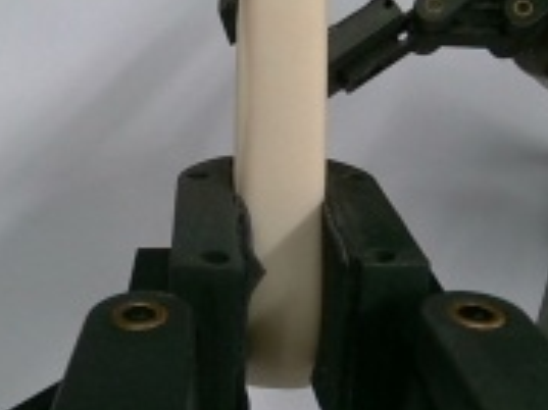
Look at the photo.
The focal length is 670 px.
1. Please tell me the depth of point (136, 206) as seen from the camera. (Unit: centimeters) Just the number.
29.2
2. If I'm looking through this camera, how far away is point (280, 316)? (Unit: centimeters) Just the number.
9.8
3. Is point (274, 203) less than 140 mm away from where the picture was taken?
Yes.
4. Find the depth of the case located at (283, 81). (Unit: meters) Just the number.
0.102
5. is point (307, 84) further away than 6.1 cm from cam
Yes.
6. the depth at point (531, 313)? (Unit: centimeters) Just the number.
35.1
